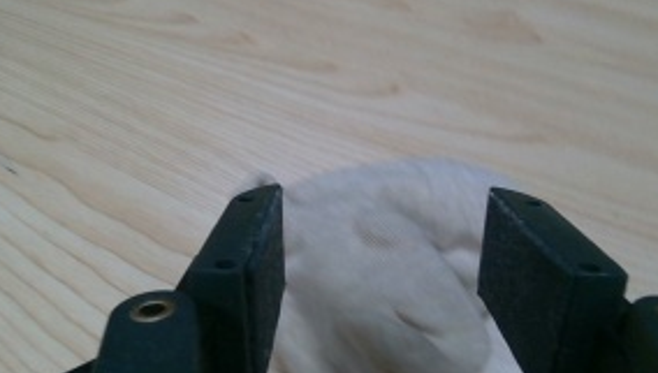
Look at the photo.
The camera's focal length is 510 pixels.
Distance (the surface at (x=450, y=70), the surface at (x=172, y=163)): 5.1 inches
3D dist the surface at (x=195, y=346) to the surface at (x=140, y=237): 5.4 inches
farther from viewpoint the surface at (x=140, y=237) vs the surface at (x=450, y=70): the surface at (x=450, y=70)
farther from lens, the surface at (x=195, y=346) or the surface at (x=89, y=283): the surface at (x=89, y=283)
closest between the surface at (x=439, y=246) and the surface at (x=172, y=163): the surface at (x=439, y=246)
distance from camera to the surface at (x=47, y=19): 10.8 inches
